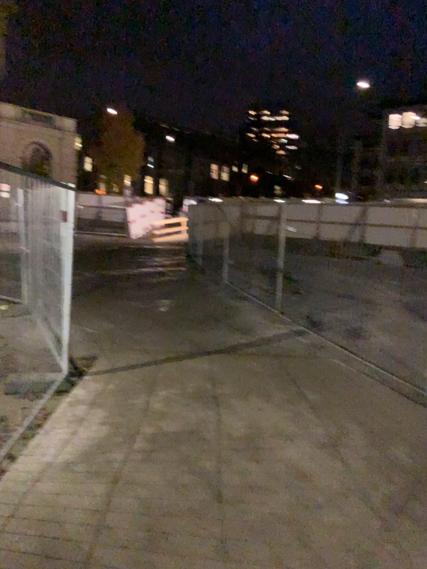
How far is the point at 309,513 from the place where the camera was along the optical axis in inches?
97.6

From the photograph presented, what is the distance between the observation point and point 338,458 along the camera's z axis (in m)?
3.15

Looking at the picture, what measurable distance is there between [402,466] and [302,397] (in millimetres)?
1488

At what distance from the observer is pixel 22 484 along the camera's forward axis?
2557mm

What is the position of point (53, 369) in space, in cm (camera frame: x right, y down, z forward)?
(-137, 78, 407)

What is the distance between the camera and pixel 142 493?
8.39 ft

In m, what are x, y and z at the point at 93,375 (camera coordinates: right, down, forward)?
(-1.18, 0.97, 4.70)

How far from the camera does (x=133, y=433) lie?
3.34m

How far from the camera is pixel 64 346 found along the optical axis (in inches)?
161

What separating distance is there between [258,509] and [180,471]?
1.84ft

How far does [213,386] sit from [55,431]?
1.77m

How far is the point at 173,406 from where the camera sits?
13.1ft

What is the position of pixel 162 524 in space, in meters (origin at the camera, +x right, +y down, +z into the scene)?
(-0.24, 1.19, 2.29)

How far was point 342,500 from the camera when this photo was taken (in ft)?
8.61

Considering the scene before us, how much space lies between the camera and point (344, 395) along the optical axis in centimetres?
466
